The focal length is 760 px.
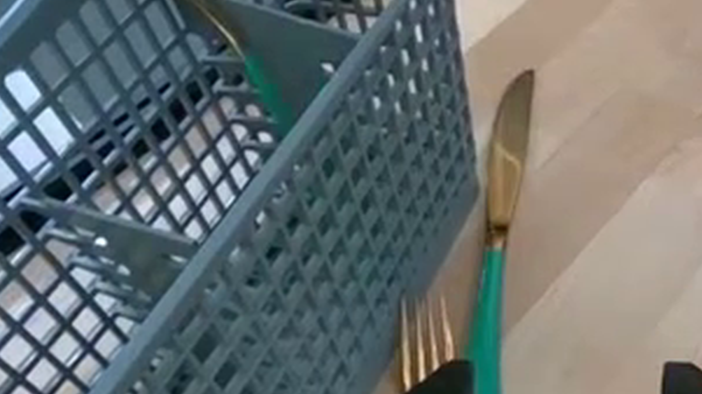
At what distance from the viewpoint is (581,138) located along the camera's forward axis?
1.233 feet

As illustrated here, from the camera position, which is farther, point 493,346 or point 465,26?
point 465,26

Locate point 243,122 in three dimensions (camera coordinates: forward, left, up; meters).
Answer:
(0.347, 0.045, 0.032)

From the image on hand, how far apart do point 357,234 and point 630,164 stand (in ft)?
0.531

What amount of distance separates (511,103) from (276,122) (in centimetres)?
14.6

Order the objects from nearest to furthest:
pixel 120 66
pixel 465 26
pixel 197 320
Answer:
pixel 197 320
pixel 120 66
pixel 465 26

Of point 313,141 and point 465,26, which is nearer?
point 313,141

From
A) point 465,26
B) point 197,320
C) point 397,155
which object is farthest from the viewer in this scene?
point 465,26

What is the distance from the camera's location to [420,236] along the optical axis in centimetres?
31.2

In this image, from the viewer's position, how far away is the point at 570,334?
29.9cm

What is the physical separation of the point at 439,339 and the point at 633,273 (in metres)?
0.088

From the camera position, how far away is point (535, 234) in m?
0.340

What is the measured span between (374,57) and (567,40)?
0.738 ft

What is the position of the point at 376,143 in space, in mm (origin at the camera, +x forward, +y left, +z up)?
(264, -10, 18)

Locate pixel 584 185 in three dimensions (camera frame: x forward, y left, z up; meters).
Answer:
(0.353, -0.112, 0.006)

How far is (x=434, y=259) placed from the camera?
33.3 centimetres

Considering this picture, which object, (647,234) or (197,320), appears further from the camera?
(647,234)

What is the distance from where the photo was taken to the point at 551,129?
385 millimetres

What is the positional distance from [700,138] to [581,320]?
123 mm

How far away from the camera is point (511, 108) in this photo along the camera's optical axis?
403 millimetres

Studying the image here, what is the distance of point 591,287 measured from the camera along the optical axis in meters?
0.312

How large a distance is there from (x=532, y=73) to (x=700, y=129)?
0.100 meters

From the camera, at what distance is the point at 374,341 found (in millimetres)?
297
